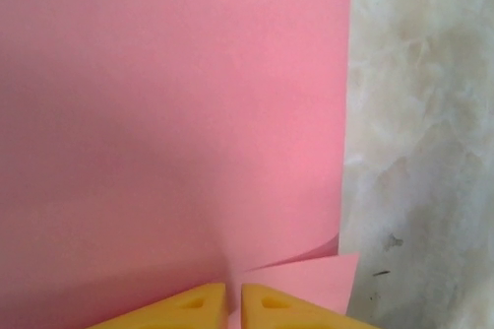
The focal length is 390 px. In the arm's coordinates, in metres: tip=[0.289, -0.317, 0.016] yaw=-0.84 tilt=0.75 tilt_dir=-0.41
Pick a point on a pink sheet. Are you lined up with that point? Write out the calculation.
Pink sheet: at (134, 87)
Spot straight below the gripper: (227, 297)
Gap right in the picture ≈ -0.021 m
Gap up in the picture ≈ 0.051 m
Picture right, in the arm's axes = (cos(yaw), sin(yaw)) = (cos(-0.84), sin(-0.84)) = (0.667, -0.745)
Picture up, in the arm's axes = (-sin(yaw), cos(yaw)) = (0.745, 0.667)
Move = gap right · picture right + gap up · picture up = -0.021 · (0.667, -0.745) + 0.051 · (0.745, 0.667) = (0.024, 0.050) m
New position = tip + move = (0.289, -0.317) + (0.024, 0.050) = (0.313, -0.267) m
Distance to move = √(0.024² + 0.050²) = 0.055 m
Lined up (within 0.02 m)? 0.055 ≥ 0.02, so no
